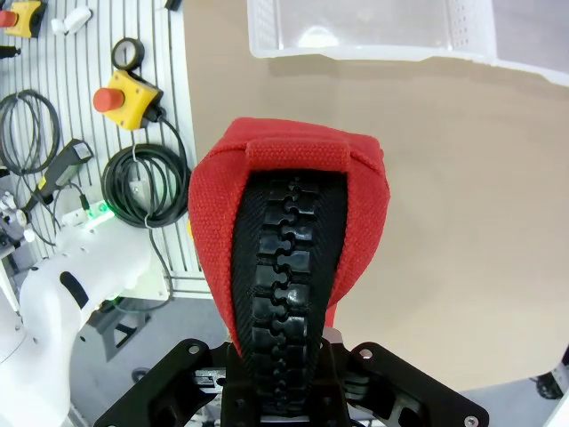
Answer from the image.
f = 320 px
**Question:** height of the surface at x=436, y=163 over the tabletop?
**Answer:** 0 cm.

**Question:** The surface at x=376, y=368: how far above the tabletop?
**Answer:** 27 cm.

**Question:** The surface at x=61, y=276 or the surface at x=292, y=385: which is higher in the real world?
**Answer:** The surface at x=292, y=385.

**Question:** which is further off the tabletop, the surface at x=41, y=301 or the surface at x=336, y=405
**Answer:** The surface at x=336, y=405.

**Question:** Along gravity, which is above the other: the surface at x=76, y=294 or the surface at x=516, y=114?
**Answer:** The surface at x=76, y=294.

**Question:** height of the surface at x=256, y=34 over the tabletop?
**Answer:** 7 cm.

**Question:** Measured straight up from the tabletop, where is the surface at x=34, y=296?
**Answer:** 12 cm.

